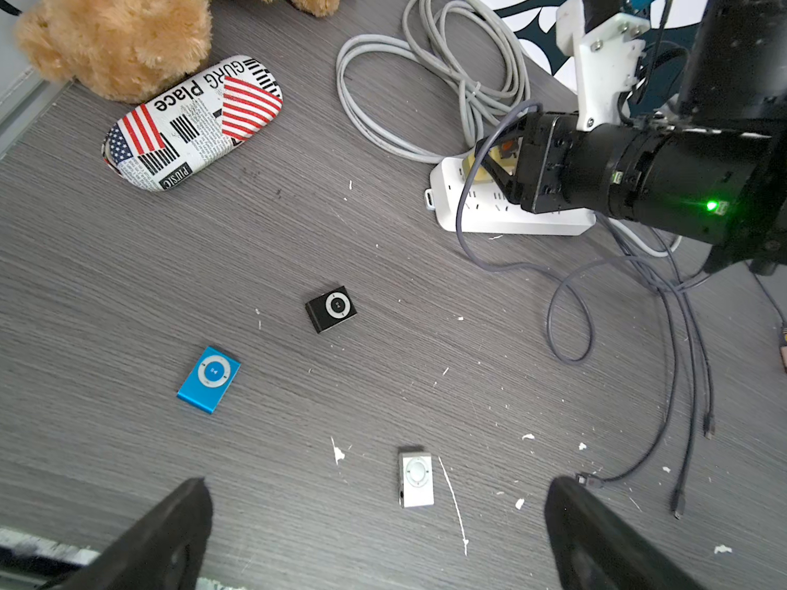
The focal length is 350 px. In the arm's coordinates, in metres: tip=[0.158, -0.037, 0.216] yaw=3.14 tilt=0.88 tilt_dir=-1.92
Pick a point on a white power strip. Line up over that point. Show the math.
White power strip: at (489, 214)
Spot straight below the gripper: (273, 458)
Error right in the image ≈ 0.206 m
Error up in the image ≈ 0.229 m
Image right, in the arm's axes = (cos(yaw), sin(yaw)) = (cos(3.14), sin(3.14)) = (-1.000, 0.002)
Image up, in the arm's axes = (-sin(yaw), cos(yaw)) = (-0.002, -1.000)
Move = error right · image right + error up · image up = 0.206 · (-1.000, 0.002) + 0.229 · (-0.002, -1.000) = (-0.206, -0.229) m
Target = tip + move = (0.158, -0.037) + (-0.206, -0.229) = (-0.048, -0.266) m
Distance to move = √((-0.206)² + (-0.229)²) = 0.308 m
Lined up already (within 0.02 m)? 0.308 ≥ 0.02, so no
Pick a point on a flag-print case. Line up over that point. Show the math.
Flag-print case: at (179, 131)
Spot straight below the gripper: (273, 458)
Error right in the image ≈ -0.099 m
Error up in the image ≈ 0.232 m
Image right, in the arm's axes = (cos(yaw), sin(yaw)) = (cos(3.14), sin(3.14)) = (-1.000, 0.002)
Image up, in the arm's axes = (-sin(yaw), cos(yaw)) = (-0.002, -1.000)
Move = error right · image right + error up · image up = -0.099 · (-1.000, 0.002) + 0.232 · (-0.002, -1.000) = (0.099, -0.232) m
Target = tip + move = (0.158, -0.037) + (0.099, -0.232) = (0.257, -0.269) m
Distance to move = √(0.099² + (-0.232)²) = 0.252 m
Lined up already (within 0.02 m)? 0.252 ≥ 0.02, so no
